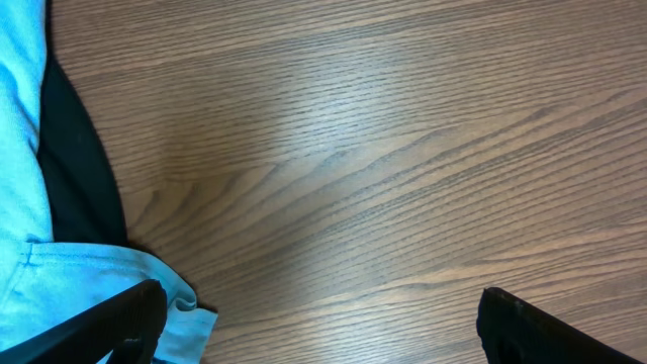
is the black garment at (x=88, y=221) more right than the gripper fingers No.
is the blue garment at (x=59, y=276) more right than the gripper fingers No.
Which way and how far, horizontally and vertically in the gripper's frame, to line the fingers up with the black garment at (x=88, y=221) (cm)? Go 16.7cm left and 5.4cm down.
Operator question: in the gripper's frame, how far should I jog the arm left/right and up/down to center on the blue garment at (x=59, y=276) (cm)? It's 18.0cm left and 8.2cm down.
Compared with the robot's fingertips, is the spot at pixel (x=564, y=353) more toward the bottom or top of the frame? The spot at pixel (x=564, y=353) is closer to the bottom edge than the robot's fingertips.
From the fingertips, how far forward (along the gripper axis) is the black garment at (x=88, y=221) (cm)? About 12.4cm along the axis.
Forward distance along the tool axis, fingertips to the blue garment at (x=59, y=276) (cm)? Around 9.9cm forward.
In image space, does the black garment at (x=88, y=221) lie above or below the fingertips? The black garment at (x=88, y=221) appears above the fingertips in the frame.
